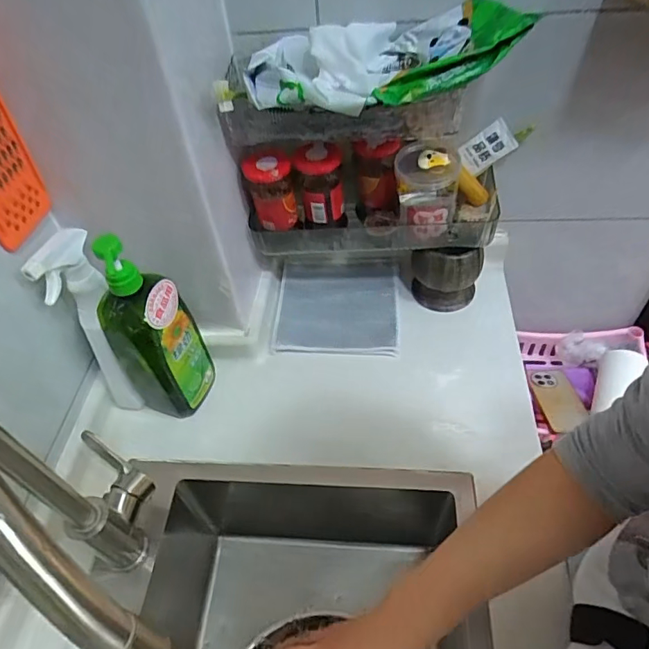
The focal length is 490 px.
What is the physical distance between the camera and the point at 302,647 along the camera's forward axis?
44.3 cm

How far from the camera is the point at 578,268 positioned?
3.248 feet

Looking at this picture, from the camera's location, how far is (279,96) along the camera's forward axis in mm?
530

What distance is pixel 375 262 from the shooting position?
0.85m

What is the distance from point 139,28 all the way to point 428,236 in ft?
1.42

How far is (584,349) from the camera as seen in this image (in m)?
0.96

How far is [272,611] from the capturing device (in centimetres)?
76.3

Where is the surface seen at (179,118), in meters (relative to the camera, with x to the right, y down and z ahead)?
(-0.145, -0.205, 0.490)

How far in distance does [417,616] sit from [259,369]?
0.43 m

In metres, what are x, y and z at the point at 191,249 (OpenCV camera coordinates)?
(-0.166, -0.094, 0.614)

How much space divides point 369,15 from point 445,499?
25.58 inches

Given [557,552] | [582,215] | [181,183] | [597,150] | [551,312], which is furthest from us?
[551,312]

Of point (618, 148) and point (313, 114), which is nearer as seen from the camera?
point (313, 114)

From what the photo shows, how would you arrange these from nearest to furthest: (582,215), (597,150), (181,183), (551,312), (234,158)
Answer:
(181,183), (234,158), (597,150), (582,215), (551,312)

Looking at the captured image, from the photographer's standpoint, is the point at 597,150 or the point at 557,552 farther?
the point at 597,150

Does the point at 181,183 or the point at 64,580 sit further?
the point at 181,183

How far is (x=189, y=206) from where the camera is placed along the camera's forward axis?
56.6 centimetres

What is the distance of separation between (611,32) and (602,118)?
0.12m

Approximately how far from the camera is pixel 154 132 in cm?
48.9

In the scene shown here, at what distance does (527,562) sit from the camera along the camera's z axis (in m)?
0.40

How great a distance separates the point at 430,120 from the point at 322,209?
19.2cm

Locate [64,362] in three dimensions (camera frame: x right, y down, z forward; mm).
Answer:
(-371, 54, 701)

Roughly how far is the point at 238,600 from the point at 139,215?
1.934 feet
